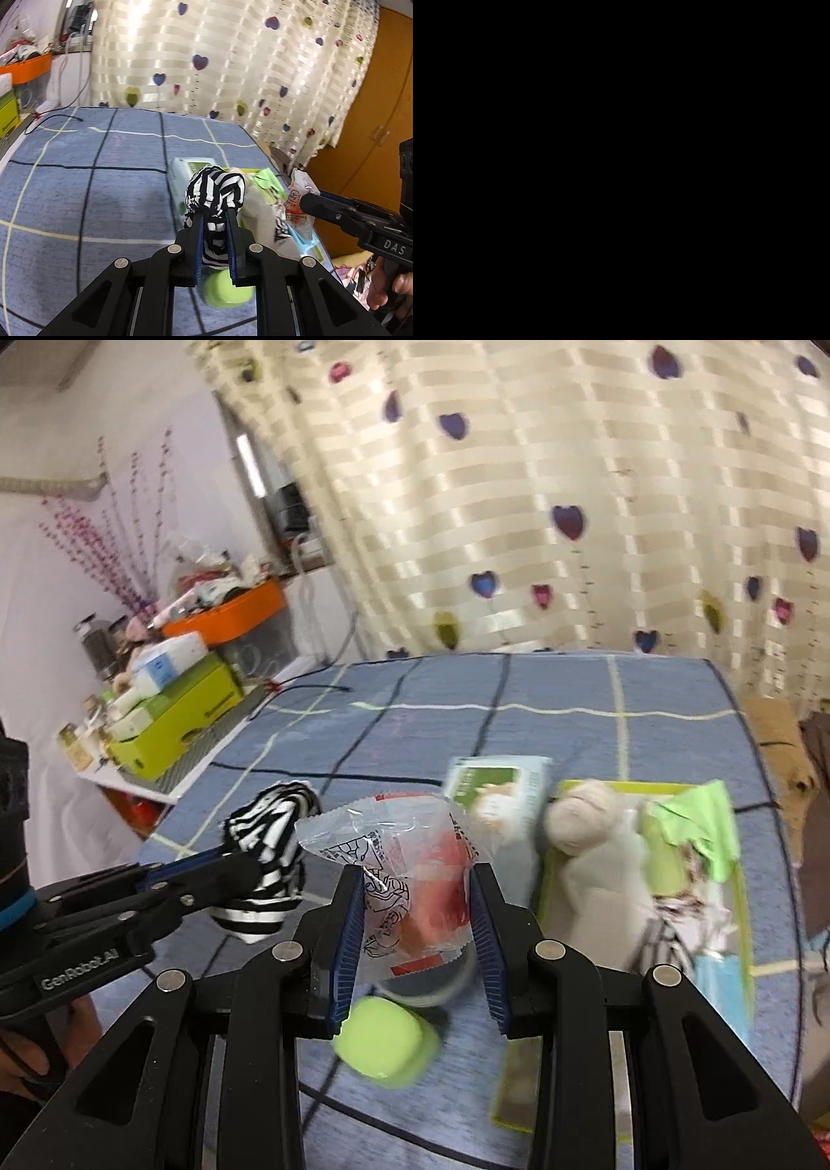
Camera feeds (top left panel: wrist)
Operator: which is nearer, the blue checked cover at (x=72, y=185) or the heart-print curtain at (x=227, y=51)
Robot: blue checked cover
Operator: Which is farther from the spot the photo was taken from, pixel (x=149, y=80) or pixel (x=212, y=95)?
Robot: pixel (x=212, y=95)
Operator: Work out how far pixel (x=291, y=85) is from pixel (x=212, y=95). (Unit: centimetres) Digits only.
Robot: 45.2
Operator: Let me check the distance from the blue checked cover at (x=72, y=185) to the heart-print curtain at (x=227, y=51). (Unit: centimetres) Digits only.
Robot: 63.5
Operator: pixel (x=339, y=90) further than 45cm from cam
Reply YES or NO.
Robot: YES
